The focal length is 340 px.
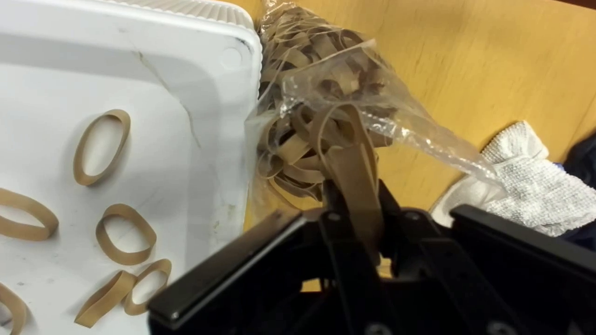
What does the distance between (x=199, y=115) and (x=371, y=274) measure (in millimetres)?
176

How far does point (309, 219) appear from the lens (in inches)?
4.92

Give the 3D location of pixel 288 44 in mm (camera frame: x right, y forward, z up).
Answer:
(-7, 271, 98)

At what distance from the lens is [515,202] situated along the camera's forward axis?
0.465m

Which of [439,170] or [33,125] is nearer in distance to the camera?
[33,125]

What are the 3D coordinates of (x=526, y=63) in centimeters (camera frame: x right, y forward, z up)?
(29.8, 44.4, 13.5)

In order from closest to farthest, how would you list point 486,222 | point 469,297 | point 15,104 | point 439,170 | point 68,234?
1. point 469,297
2. point 486,222
3. point 15,104
4. point 68,234
5. point 439,170

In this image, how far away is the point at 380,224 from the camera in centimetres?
13.7

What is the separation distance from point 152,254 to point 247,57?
169 millimetres

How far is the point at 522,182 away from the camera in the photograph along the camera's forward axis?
1.515 ft

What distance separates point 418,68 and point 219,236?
0.309m

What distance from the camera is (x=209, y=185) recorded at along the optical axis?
0.252 m

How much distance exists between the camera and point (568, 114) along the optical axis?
493 millimetres

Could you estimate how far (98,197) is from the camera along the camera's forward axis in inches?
9.49

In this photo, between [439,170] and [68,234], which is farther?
[439,170]

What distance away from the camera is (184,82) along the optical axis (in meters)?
0.218

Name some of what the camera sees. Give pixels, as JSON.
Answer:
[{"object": "tan rubber band", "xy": [348, 167]}]

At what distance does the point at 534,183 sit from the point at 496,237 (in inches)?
16.77
